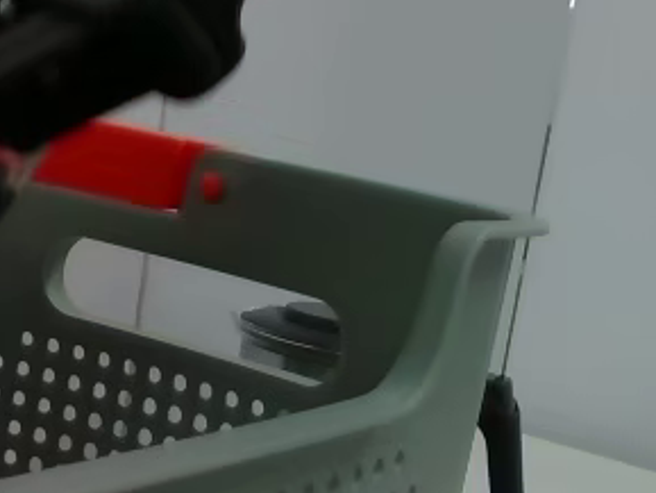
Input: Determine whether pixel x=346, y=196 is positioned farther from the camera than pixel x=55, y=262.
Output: No.
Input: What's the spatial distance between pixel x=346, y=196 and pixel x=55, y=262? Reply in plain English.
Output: It's about 4 inches.
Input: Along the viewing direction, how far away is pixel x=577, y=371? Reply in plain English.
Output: I'd say 36 inches.
